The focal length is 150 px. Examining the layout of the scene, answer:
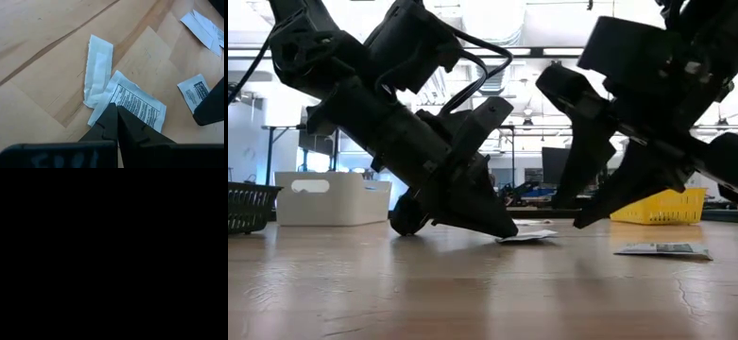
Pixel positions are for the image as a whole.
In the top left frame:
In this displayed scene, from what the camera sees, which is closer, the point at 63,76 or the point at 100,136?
the point at 100,136

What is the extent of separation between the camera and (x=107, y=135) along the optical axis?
6.4 centimetres

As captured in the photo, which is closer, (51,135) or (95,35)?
(51,135)

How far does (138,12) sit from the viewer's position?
15.9 centimetres

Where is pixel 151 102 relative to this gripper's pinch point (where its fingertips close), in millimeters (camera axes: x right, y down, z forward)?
(28, -5, 17)

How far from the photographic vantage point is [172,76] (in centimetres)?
15.4

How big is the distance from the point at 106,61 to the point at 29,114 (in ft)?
0.207

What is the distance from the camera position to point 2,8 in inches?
3.30

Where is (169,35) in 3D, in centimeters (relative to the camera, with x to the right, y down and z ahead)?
(6.6, -5.6, 17.8)

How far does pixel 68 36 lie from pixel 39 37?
20 mm

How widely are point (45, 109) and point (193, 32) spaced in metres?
0.217

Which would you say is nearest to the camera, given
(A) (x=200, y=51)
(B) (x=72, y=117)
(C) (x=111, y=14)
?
(B) (x=72, y=117)

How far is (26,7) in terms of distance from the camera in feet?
0.306

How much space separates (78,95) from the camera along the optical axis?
9.3 cm

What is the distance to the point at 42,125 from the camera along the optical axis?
0.076 meters

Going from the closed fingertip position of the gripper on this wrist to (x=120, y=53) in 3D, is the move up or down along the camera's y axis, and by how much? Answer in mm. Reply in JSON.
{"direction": "up", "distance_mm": 45}

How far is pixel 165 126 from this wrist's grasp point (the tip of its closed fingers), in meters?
0.044

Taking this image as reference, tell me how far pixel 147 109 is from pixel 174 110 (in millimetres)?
32

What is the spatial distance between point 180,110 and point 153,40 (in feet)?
0.244

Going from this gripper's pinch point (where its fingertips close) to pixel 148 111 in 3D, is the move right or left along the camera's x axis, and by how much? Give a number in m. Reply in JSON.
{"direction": "right", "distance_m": 0.025}

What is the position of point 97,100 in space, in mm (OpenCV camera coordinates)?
(-10, 11, 100)

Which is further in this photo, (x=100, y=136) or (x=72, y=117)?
(x=72, y=117)

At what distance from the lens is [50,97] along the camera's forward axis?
0.084 m

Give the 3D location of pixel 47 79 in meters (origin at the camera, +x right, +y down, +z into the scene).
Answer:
(-0.038, -0.003, 0.086)

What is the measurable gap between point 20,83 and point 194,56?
0.637ft

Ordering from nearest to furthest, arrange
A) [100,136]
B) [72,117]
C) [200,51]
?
1. [100,136]
2. [72,117]
3. [200,51]

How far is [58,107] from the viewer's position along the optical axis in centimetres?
8.4
